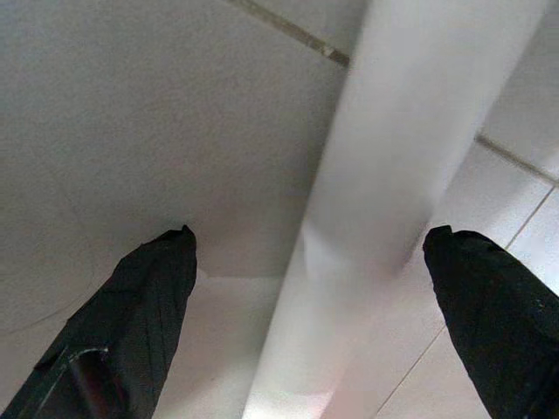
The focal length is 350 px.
Q1. Please determine how far apart pixel x=314, y=107 and the white plastic table leg at x=393, y=193 are.
A1. 27 millimetres.

Q2. Check: the white plastic table leg at x=393, y=193 nearer than 55 millimetres to camera? Reply YES or NO.
A2. NO.

Q3. How far is pixel x=237, y=122 from me, looking through this camera?
A3. 82 millimetres.

Q4. Looking at this photo, what's the depth of pixel x=131, y=337?
A4. 62 millimetres.

Q5. Camera distance of pixel x=389, y=58?
A5. 67 millimetres.

Q6. Please report how much more distance separates the camera from pixel x=294, y=173 than from pixel x=19, y=37.
A6. 27 millimetres.

